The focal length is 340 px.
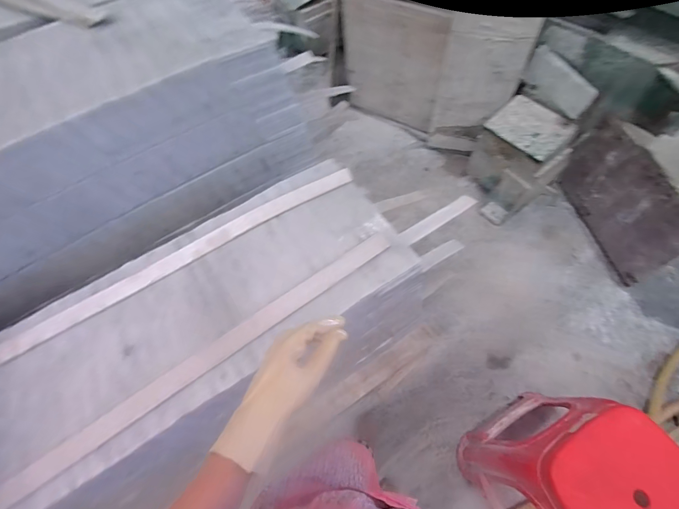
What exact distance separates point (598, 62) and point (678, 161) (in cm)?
96.0

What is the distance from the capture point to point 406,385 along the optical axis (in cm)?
117.7

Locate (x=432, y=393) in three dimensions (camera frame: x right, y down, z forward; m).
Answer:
(0.326, 0.484, 1.157)

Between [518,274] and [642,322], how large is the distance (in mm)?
463

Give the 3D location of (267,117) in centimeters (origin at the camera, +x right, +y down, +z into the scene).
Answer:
(-14.9, -28.8, 71.2)

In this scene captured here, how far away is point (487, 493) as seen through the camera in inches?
37.26

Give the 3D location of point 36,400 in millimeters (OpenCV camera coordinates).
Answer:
(-466, 226, 544)

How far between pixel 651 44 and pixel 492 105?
1.836 ft

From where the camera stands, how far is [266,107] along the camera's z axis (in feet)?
2.277

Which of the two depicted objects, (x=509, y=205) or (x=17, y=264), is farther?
(x=509, y=205)

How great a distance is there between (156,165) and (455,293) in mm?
1115

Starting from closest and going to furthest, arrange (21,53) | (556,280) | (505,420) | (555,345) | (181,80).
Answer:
(181,80) < (21,53) < (505,420) < (555,345) < (556,280)

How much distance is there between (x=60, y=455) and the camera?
0.493 m

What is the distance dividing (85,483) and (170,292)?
281mm

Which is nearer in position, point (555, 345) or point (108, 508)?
point (108, 508)

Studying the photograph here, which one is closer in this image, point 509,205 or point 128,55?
point 128,55

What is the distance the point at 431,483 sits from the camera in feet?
3.563

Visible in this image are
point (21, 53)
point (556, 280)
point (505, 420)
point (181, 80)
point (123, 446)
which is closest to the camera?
point (123, 446)

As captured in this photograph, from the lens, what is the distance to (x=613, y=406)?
0.728 metres

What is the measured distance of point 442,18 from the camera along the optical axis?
1289mm

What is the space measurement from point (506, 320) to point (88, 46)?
143.3 centimetres

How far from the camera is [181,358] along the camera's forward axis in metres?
0.539

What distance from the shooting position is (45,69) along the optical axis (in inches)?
23.69
